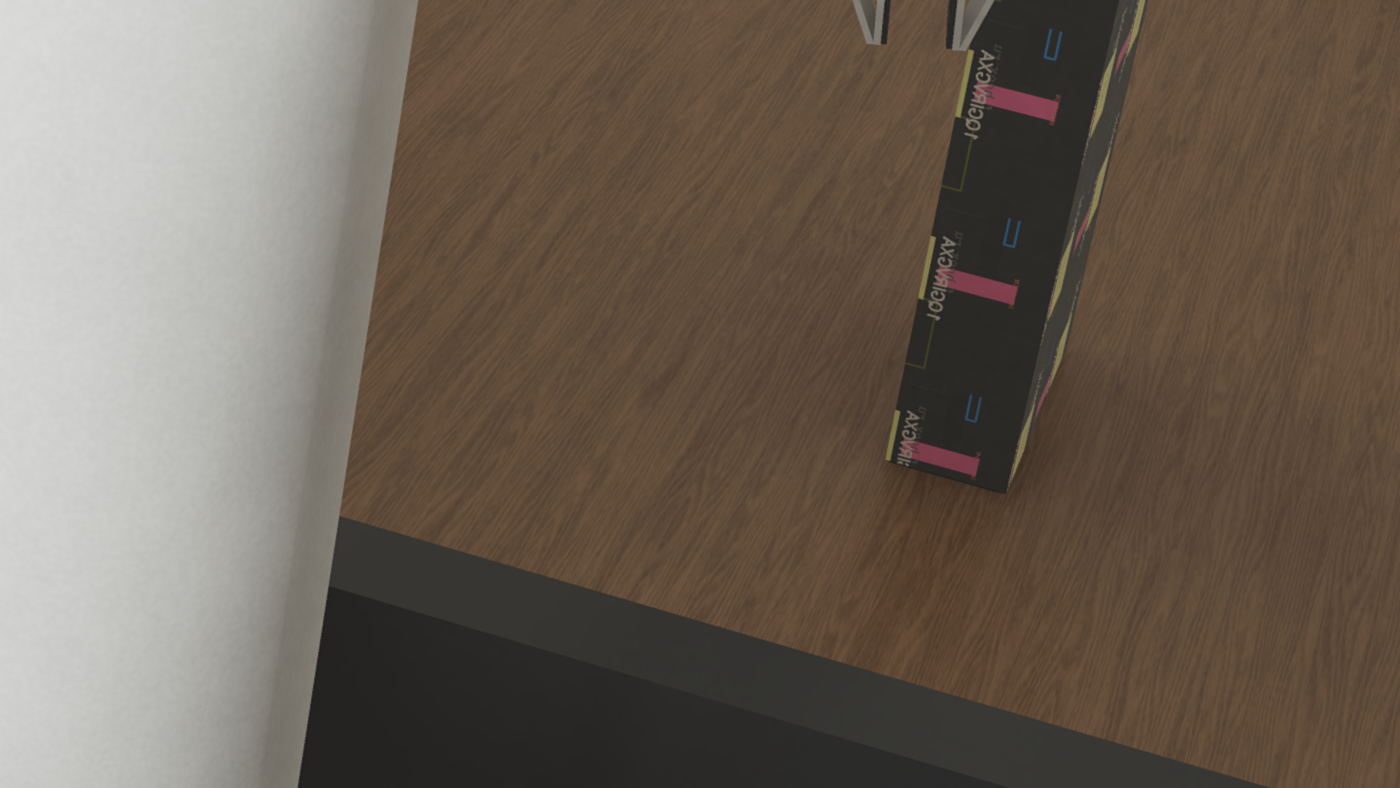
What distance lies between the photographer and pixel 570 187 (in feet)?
9.398

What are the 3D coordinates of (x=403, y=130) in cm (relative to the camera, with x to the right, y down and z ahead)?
(-27.2, -24.2, 291.2)

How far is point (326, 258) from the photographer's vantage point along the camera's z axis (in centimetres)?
34.7

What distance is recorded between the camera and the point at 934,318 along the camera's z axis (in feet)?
8.099

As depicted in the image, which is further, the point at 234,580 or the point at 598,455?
the point at 598,455

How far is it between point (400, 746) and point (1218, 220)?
2509mm

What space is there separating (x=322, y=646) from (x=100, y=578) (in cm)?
19.4

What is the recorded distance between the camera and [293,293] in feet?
1.135

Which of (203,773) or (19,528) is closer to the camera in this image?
(19,528)

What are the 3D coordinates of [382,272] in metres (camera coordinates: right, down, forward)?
(-0.270, -0.103, 2.691)

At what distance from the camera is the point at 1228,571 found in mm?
2483

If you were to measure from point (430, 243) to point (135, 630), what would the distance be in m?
2.401

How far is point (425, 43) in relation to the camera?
3070 mm

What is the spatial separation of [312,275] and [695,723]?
0.642 ft

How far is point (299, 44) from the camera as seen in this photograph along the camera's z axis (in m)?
0.330

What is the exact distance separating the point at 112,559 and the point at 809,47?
9.393 ft

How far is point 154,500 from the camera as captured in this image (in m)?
0.347

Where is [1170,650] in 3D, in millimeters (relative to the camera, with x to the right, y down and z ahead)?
(353, 193, 2381)

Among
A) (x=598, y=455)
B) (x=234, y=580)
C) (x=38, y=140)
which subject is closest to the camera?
(x=38, y=140)

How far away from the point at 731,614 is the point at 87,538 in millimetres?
2003

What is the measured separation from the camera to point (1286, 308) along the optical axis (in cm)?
285.9

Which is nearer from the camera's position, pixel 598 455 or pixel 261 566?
pixel 261 566

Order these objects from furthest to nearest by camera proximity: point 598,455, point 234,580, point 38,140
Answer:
point 598,455, point 234,580, point 38,140
